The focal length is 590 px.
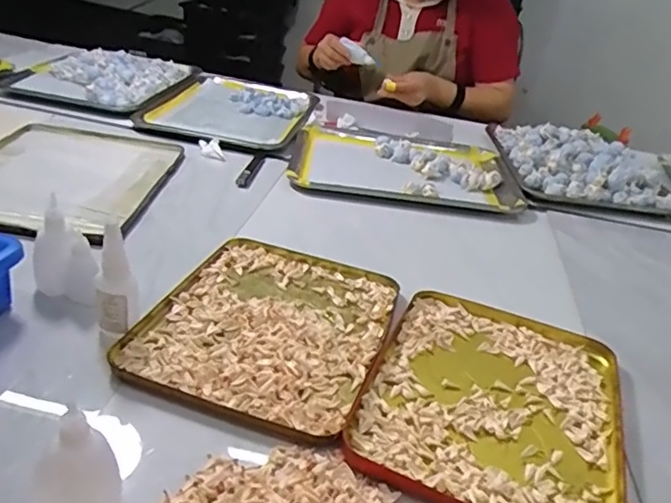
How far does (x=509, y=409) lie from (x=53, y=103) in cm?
93.3

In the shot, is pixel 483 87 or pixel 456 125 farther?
pixel 483 87

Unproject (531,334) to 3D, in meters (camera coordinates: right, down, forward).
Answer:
(0.195, 0.082, 0.581)

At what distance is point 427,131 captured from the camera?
116.2 cm

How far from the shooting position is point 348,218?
0.81m

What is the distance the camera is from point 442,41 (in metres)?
1.27

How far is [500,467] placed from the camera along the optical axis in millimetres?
437

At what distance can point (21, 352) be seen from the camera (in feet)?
1.59

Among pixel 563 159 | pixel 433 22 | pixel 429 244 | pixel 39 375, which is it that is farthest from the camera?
pixel 433 22

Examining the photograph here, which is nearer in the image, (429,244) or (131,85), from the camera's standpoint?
(429,244)

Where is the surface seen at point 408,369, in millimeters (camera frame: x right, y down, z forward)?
(64, 104, 517)

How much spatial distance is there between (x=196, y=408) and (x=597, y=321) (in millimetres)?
414

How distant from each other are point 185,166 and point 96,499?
569mm

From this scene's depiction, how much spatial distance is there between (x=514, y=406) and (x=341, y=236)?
1.213 feet

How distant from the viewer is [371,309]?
1.918ft

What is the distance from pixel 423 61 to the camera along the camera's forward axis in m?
1.24

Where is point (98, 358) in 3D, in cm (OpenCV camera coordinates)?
(-19.5, 8.8, 48.0)

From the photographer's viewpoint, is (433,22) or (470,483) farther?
(433,22)

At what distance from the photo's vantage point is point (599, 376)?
1.771 feet

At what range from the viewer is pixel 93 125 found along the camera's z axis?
37.23 inches

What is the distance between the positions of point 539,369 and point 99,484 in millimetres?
382

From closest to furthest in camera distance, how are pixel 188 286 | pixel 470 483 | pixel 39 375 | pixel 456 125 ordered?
1. pixel 470 483
2. pixel 39 375
3. pixel 188 286
4. pixel 456 125

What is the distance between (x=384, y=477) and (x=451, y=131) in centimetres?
87.2
